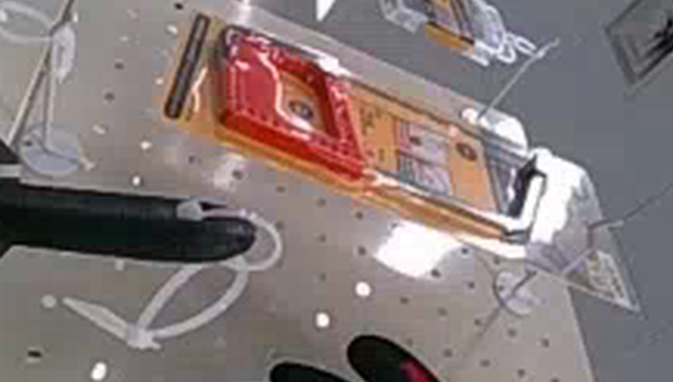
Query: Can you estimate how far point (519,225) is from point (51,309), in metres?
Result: 0.246
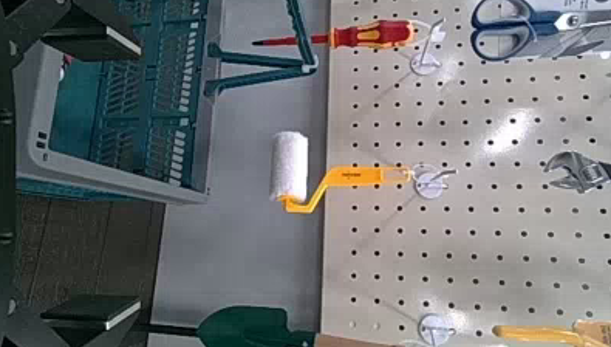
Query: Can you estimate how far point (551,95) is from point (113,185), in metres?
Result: 0.507
